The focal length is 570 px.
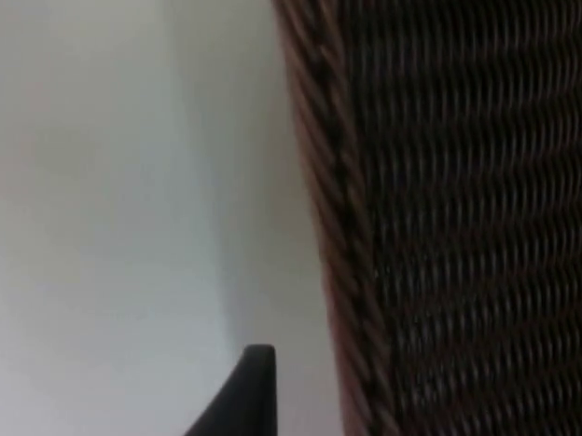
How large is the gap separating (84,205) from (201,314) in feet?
0.190

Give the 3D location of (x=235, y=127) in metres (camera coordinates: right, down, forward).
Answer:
(-0.021, -0.035, 0.218)

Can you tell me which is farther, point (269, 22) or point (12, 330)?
point (269, 22)

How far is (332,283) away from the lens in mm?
228

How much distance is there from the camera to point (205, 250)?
0.707ft

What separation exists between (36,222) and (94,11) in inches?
2.97

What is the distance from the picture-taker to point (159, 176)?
21.0 cm

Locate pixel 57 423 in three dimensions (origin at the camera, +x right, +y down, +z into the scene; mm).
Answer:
(-82, 72, 201)

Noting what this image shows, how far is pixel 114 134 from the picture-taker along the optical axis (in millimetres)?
204

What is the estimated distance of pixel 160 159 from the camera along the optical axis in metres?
0.210

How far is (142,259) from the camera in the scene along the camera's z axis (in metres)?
0.209

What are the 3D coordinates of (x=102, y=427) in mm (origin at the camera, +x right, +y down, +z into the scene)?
(-68, 75, 206)

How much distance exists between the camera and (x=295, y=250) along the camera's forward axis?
0.227m

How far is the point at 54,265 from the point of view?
199mm

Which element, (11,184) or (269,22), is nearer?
(11,184)

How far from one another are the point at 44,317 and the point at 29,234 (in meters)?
0.029

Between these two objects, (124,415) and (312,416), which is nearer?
(124,415)

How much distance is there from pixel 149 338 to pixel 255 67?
109mm

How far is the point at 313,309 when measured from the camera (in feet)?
0.755

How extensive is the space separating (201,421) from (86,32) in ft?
0.476
